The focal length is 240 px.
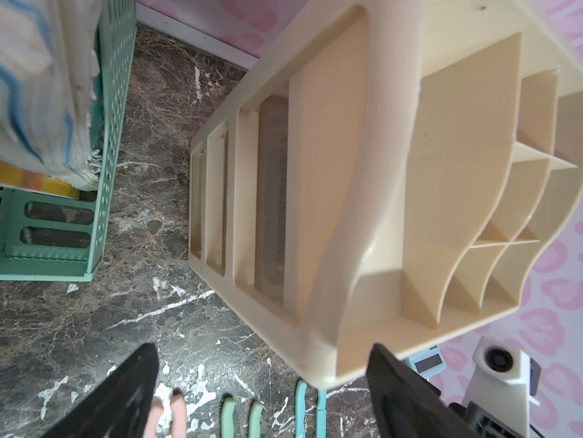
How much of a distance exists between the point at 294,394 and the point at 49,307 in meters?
0.37

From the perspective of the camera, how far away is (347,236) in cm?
8.4

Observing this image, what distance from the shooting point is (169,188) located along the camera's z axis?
29.2 cm

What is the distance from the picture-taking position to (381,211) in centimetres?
7.9

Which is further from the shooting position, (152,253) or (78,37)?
(152,253)

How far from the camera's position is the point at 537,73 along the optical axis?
16.6cm

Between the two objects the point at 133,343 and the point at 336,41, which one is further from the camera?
the point at 133,343

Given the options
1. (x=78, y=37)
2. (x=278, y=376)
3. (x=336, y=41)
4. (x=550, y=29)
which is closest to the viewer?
(x=78, y=37)

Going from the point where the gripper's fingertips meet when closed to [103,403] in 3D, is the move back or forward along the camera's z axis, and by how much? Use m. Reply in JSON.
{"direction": "back", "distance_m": 0.035}

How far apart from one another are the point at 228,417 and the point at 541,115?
1.430 ft

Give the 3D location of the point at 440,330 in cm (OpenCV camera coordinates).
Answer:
(8.5, 6.0, 15.4)

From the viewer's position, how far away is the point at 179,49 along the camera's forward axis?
0.29m

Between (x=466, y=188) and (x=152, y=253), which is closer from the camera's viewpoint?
(x=466, y=188)

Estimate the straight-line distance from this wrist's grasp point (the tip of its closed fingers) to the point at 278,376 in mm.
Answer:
356

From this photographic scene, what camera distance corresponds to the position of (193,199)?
278 mm

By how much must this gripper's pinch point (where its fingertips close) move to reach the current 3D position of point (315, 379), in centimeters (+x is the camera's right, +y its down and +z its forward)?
(2.1, 1.0, 0.5)

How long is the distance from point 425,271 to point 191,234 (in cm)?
23.8

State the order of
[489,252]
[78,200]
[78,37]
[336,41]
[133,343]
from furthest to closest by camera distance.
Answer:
1. [133,343]
2. [78,200]
3. [489,252]
4. [336,41]
5. [78,37]

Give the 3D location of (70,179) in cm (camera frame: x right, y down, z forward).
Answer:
(-14.4, -2.5, 14.3)

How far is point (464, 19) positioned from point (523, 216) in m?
0.12

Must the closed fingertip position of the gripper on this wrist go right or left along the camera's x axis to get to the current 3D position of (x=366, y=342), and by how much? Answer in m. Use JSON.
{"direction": "right", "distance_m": 0.049}

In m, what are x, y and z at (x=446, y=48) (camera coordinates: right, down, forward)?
(0.074, -0.078, 0.129)

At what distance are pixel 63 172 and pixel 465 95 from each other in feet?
0.70

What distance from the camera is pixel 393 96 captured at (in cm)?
7.5

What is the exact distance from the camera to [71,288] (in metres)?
0.24

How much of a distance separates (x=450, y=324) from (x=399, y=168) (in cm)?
12.9

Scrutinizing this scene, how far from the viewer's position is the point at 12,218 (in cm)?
20.4
